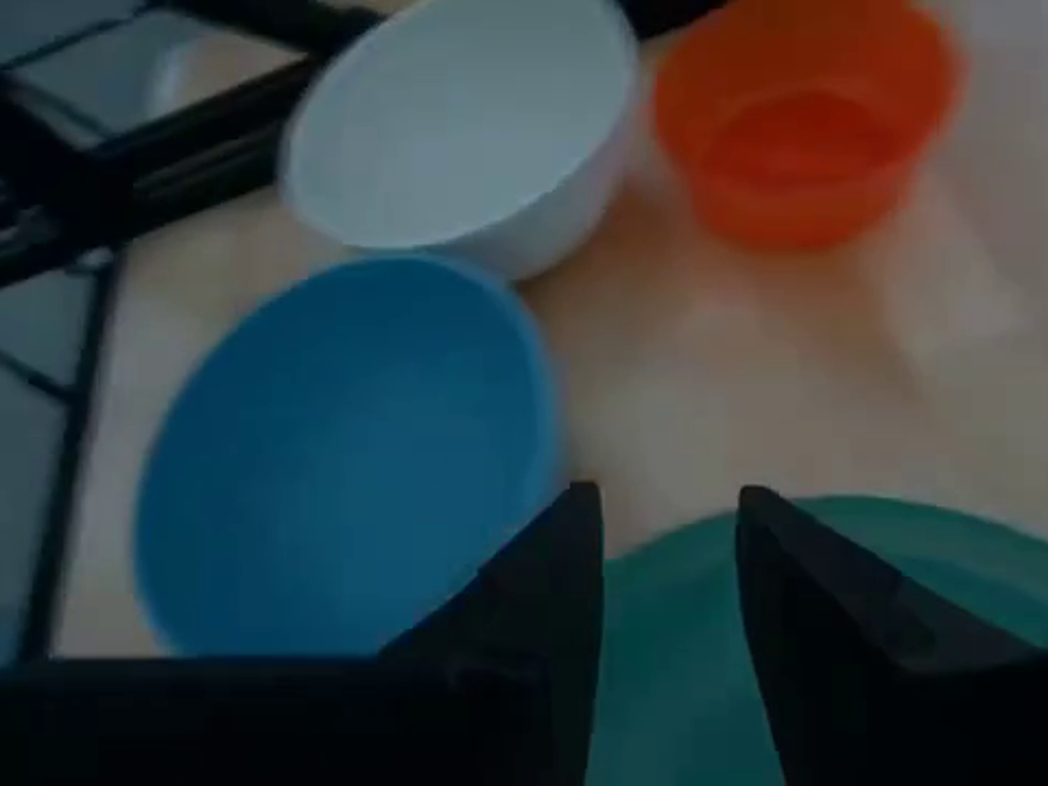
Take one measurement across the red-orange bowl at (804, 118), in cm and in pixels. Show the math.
Actual size ≈ 11.5 cm
Edge pixels: (656, 126), (942, 126)
Size in pixels = 942 - 656 = 286 px
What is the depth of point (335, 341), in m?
0.285
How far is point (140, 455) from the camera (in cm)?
34.7
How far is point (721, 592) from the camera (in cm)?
18.5
